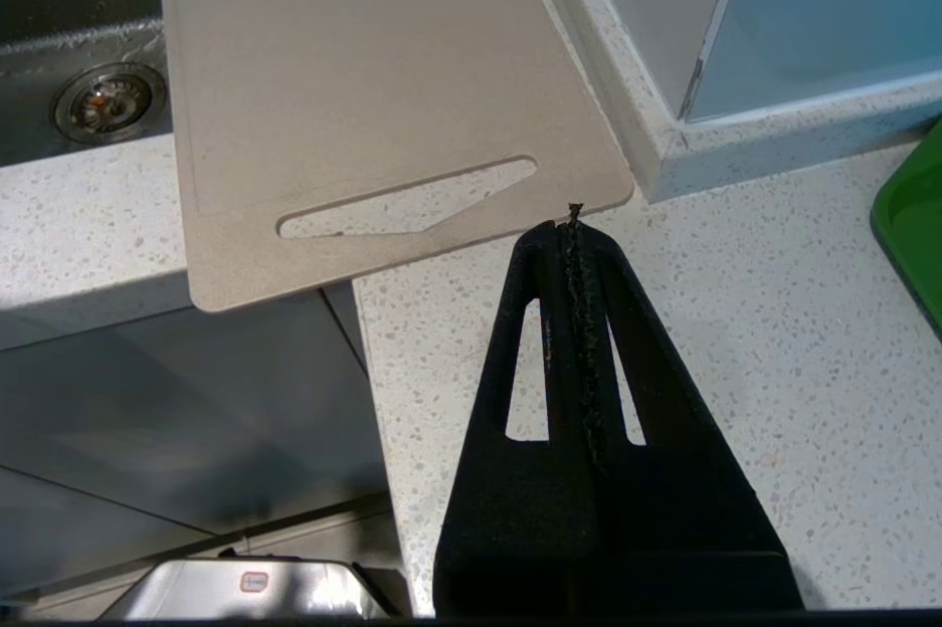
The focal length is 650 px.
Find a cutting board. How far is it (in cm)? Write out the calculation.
Location: (359, 83)
Edges: (173, 109), (581, 66)
Size in pixels = √((581 − 173)² + (109 − 66)²) = 410 px
Real size ≈ 25.5 cm
Depth = focal length × real size / size in pixels = 650 × 25.5 / 410 = 40.4 cm
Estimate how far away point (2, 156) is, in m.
0.655
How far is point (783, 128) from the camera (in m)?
0.340
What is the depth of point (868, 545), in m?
0.277
